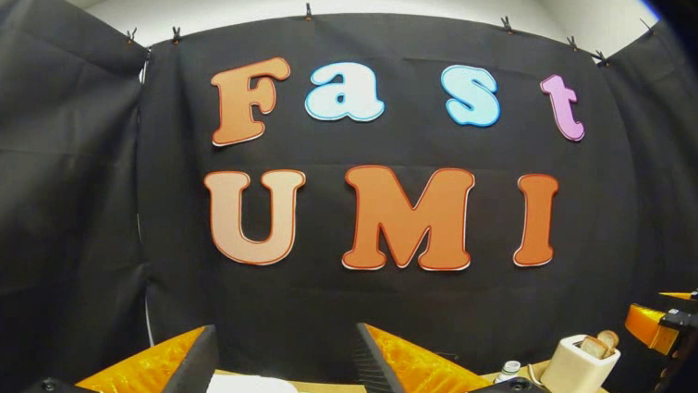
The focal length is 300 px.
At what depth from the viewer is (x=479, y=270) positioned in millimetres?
776

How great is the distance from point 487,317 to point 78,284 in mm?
1227

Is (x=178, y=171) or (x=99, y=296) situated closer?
(x=99, y=296)

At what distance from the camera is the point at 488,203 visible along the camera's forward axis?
78.8 cm

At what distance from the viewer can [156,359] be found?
8.2cm

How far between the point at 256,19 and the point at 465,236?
1.124 m

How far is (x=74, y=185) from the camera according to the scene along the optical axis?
1.870 ft

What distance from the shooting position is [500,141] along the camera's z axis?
0.802m

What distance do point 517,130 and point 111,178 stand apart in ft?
4.286

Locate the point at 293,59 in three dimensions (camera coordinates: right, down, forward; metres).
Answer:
(-0.161, -0.520, 0.879)

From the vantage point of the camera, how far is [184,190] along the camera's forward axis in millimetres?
885

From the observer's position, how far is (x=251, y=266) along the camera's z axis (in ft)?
2.715

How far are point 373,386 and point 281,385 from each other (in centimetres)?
46.5

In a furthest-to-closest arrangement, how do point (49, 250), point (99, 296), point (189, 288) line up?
point (189, 288) > point (99, 296) > point (49, 250)

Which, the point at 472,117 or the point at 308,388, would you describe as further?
the point at 472,117

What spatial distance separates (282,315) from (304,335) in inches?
3.86

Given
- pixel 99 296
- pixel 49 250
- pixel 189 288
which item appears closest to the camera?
pixel 49 250

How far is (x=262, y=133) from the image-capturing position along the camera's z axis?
2.826ft

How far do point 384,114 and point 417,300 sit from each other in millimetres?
604

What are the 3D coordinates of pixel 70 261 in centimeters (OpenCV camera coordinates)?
(-76.2, 20.1, 53.1)

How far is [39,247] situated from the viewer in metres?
0.425

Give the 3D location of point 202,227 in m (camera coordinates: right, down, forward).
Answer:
(-0.479, 0.117, 0.886)

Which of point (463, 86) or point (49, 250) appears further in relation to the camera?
point (463, 86)
